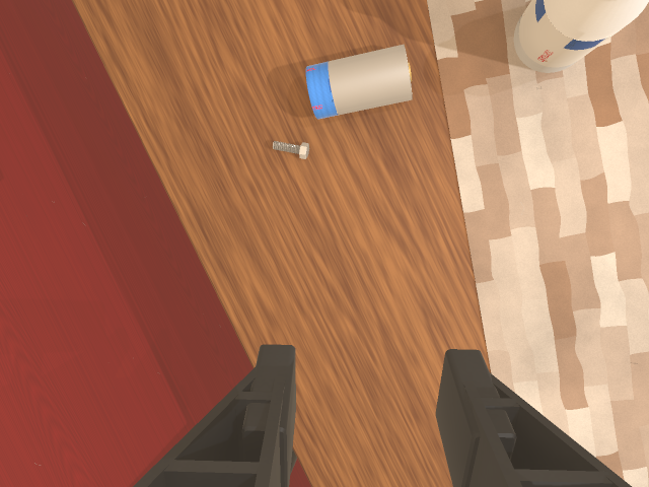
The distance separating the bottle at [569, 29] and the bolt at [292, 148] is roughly 17 centimeters.
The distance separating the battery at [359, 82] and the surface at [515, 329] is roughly 19 centimeters.
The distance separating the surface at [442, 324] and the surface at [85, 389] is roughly 40 centimeters.
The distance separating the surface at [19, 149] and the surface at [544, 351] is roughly 60 centimeters.
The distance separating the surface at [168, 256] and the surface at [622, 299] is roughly 66 centimeters.
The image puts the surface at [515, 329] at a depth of 33 centimeters.
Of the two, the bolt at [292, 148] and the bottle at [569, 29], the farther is the bolt.
